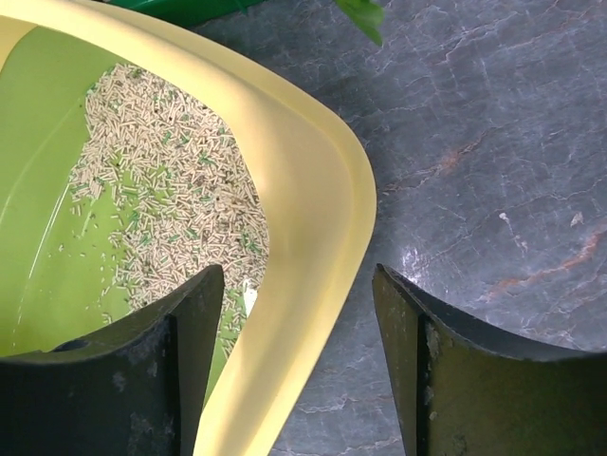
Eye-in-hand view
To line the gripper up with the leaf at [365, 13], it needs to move 0.040 m right.
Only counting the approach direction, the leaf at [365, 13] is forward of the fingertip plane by 0.145 m.
